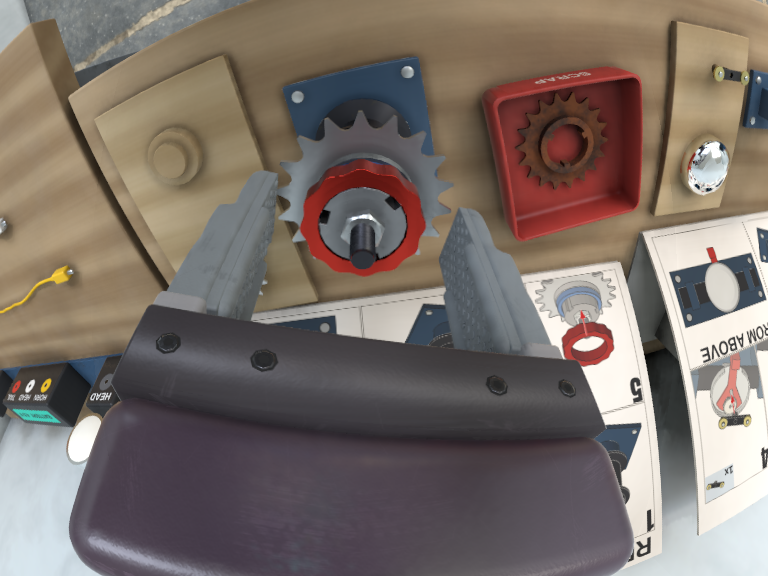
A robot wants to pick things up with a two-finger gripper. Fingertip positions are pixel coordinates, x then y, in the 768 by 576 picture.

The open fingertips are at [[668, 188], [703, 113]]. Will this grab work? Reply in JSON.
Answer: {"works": false, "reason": "slips"}

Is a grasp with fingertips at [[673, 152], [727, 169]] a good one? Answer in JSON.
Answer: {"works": true}

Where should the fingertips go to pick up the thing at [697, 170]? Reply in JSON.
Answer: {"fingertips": [[683, 197], [719, 126]]}

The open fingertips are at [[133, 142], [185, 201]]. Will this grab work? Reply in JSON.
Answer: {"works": false, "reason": "slips"}

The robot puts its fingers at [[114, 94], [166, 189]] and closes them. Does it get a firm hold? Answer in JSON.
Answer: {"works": false, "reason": "slips"}

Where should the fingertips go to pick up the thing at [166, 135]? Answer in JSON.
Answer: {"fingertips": [[149, 124], [202, 186]]}

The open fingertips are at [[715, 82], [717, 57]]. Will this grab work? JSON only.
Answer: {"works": true}

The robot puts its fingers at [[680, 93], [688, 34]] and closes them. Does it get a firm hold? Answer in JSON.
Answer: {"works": false, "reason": "misses"}

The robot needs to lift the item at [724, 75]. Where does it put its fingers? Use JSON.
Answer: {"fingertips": [[717, 87], [720, 52]]}

